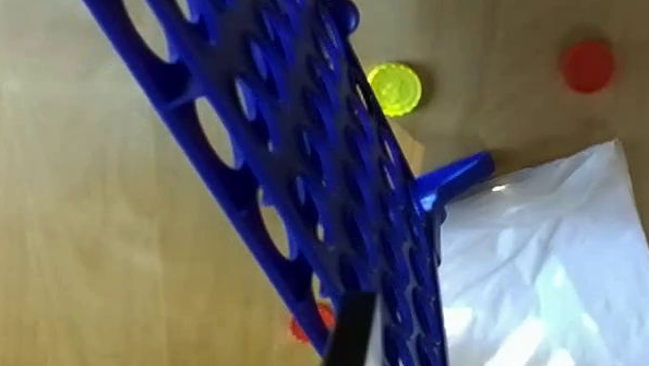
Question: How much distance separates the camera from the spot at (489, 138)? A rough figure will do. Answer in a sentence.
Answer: The camera is separated from the spot at (489, 138) by 19 inches.

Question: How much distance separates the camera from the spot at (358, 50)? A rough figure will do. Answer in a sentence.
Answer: The camera is separated from the spot at (358, 50) by 18 inches.

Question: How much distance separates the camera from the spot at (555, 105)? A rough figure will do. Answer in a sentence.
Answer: The camera is separated from the spot at (555, 105) by 18 inches.

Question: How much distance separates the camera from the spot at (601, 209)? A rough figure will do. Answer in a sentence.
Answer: The camera is separated from the spot at (601, 209) by 19 inches.

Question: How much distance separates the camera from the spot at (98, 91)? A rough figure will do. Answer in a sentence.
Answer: The camera is separated from the spot at (98, 91) by 19 inches.

